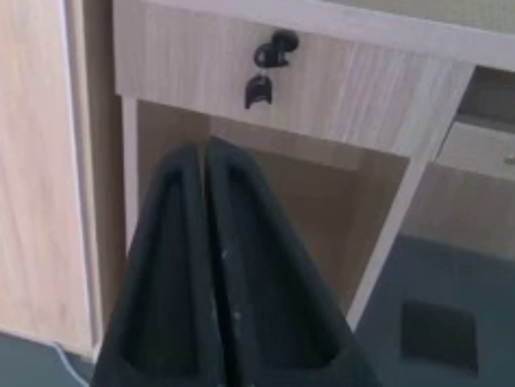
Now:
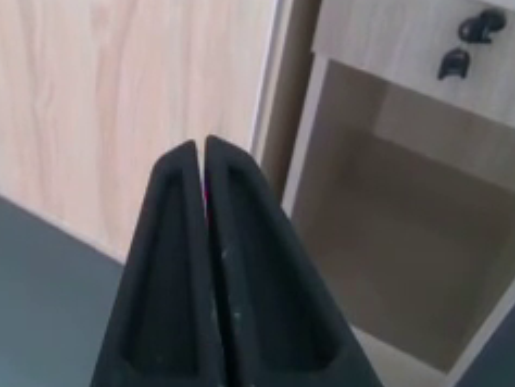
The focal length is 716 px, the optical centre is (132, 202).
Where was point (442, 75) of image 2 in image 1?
[249, 102]
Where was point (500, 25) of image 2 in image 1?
[293, 45]
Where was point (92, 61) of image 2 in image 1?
out of view
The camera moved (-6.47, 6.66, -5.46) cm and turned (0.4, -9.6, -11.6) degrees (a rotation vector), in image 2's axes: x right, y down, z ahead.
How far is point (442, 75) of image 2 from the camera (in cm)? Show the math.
Same point in image 1: (249, 102)
Lens distortion: small
Corrected for the turn = (249, 102) rotated by (-0.4, 9.6, 11.6) degrees = (394, 142)
Disparity in y = 142 − 75 = 67 px
Pixels from centre = 142 − 202 = -60 px
Depth = (focal length × move down − pixels from centre × move ahead) / disparity = (716 × 6.66 − (-60) × (-5.46)) / 67 = (4768.56 − 327.6) / 67 = 4440.96 / 67 = 66.3 cm
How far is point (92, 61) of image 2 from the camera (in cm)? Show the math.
Same point in image 1: out of view, so can't triangulate
Depth by eye ≈ 89.0 cm
